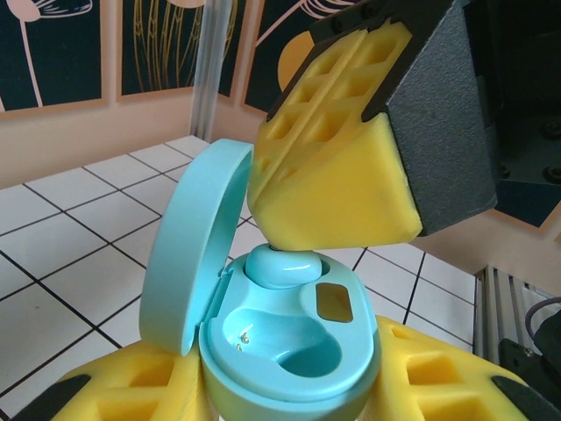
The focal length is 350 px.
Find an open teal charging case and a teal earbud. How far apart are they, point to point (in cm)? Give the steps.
Open teal charging case: at (355, 374), depth ~ 6.5 cm
Teal earbud: at (283, 266), depth ~ 8.9 cm
Gap in the image plane ~ 2.1 cm
Depth gap = 8.9 - 6.5 = 2.4 cm
Distance = sqrt(gap in the image plane**2 + depth gap**2) = sqrt(2.1**2 + 2.4**2) = 3.2 cm
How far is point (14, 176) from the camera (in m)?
0.539
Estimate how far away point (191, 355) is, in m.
0.069
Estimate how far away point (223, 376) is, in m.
0.065
